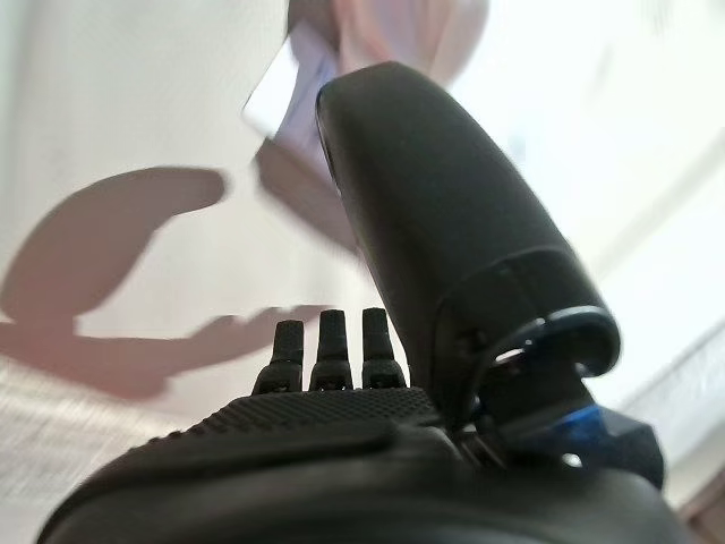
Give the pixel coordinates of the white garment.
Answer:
[307,47]

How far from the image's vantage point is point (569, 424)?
4.9 cm
